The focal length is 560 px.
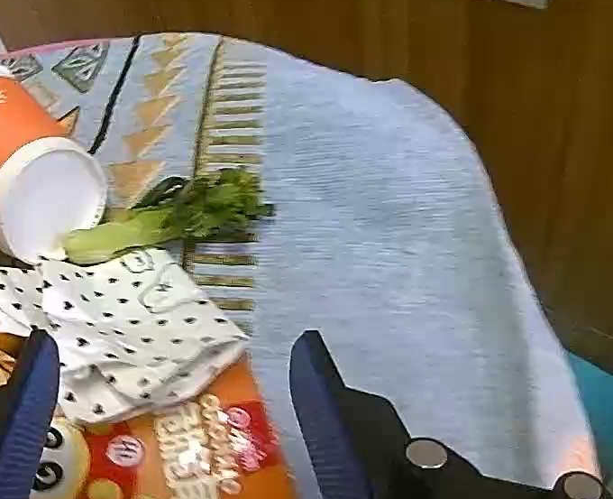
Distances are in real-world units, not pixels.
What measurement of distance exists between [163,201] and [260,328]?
0.216 ft

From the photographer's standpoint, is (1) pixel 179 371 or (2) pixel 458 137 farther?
(2) pixel 458 137

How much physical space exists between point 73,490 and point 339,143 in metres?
0.18

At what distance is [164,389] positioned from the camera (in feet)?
0.51

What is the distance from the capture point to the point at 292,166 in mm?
245

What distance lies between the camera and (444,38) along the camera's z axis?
14.34 inches

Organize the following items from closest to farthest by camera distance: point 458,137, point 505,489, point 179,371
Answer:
point 505,489
point 179,371
point 458,137

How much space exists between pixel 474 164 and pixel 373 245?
0.201ft

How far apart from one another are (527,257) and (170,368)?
0.40 m

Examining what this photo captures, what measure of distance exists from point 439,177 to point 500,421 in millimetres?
107

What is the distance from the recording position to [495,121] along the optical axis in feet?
1.29

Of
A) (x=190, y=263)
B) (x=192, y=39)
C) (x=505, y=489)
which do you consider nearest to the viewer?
(x=505, y=489)

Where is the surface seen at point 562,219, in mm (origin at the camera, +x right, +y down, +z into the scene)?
(211, -20, 419)

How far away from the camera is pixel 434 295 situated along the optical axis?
0.20 meters

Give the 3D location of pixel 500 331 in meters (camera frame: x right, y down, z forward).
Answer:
(0.069, 0.029, 0.185)

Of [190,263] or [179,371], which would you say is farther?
[190,263]

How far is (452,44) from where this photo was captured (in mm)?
363

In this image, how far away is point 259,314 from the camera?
204 mm

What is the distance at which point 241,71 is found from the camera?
0.951 ft

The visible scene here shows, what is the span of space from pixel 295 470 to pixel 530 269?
1.236ft

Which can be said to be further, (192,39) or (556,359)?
(192,39)

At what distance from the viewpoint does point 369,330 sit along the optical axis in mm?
194

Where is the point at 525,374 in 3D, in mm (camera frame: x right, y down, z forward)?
(74, 41, 172)
